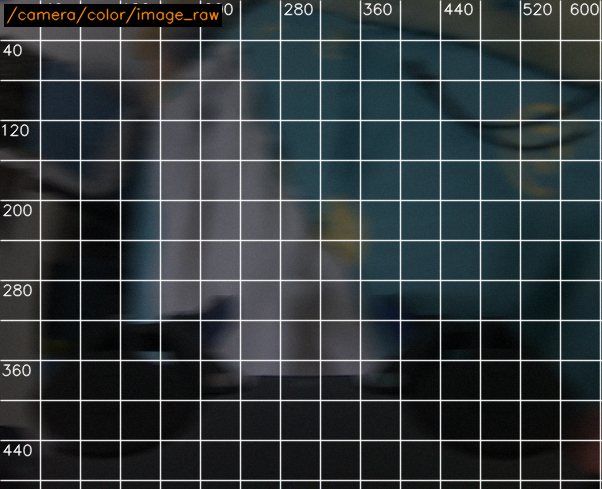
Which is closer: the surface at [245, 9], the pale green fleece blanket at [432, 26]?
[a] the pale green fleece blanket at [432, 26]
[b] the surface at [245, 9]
[a]
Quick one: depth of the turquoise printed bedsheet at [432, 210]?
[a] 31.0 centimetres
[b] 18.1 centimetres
[b]
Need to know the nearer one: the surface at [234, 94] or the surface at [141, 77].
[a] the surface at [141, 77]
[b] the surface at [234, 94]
[b]
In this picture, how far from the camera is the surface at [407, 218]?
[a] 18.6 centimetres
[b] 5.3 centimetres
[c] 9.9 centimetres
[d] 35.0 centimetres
[a]
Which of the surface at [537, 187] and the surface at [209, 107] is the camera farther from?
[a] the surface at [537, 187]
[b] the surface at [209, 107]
[b]
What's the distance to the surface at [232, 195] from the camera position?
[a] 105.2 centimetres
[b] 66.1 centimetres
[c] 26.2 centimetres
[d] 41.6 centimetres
[c]
